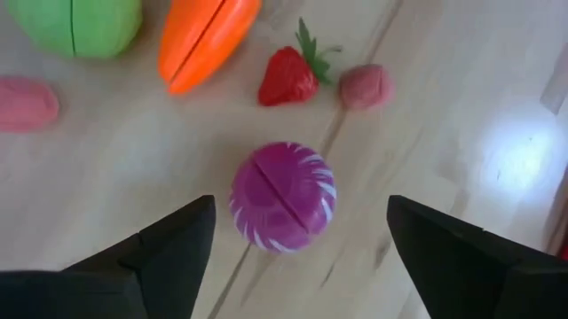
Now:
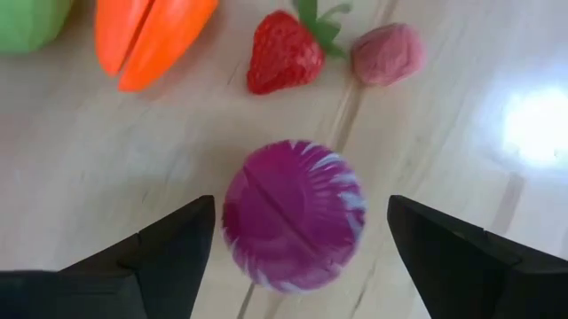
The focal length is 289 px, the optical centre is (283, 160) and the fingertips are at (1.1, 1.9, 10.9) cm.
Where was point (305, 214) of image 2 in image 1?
[292, 194]
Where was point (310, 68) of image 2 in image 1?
[306, 91]
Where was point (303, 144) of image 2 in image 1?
[295, 146]
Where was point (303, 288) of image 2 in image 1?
[286, 247]
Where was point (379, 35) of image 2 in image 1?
[359, 73]
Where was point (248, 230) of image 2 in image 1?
[250, 203]
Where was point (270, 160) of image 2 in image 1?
[271, 154]
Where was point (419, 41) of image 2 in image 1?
[388, 80]
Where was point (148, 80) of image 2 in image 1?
[190, 87]
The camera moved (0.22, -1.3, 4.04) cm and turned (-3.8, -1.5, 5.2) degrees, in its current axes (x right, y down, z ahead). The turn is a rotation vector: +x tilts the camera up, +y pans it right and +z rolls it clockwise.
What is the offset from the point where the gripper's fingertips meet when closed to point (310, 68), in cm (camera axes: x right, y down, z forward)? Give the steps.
In image 1: (306, 91)
Lens distortion: small
Corrected for the turn = (306, 91) rotated by (3.8, 1.5, -5.2) degrees = (307, 68)
Disparity in x = 307 − 310 = -3 px, too small to triangulate
Depth ≈ 11.6 cm
Right of the camera = (x − centre x) × depth / focal length = (310 − 283) × 11.6 / 289 = 1.1 cm
Down from the camera = (y − centre y) × depth / focal length = (68 − 160) × 11.6 / 289 = -3.7 cm
Offset = (right, down, depth) − fingertips = (1.1, -3.7, 11.6) − (1.1, 1.9, 10.9) = (0.0, -5.6, 0.7) cm
Between the fingers? no
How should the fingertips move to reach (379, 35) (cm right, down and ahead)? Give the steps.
In image 1: (359, 73)
Lens distortion: small
Corrected for the turn = (359, 73) rotated by (3.8, 1.5, -5.2) degrees = (360, 44)
Disparity in x = 360 − 379 = -19 px
Pixels from centre = 360 − 283 = 77 px
Depth = (focal length × move right − pixels from centre × move ahead) / disparity = (289 × 0.22 − 77 × 4.04) / (-19) = (63.58 − 311.08) / (-19) = -247.5 / (-19) = 13.0 cm
Right of the camera = (x − centre x) × depth / focal length = (379 − 283) × 13.0 / 289 = 4.3 cm
Down from the camera = (y − centre y) × depth / focal length = (35 − 160) × 13.0 / 289 = -5.6 cm
Offset = (right, down, depth) − fingertips = (4.3, -5.6, 13.0) − (1.1, 1.9, 10.9) = (3.2, -7.5, 2.1) cm
Between the fingers? no
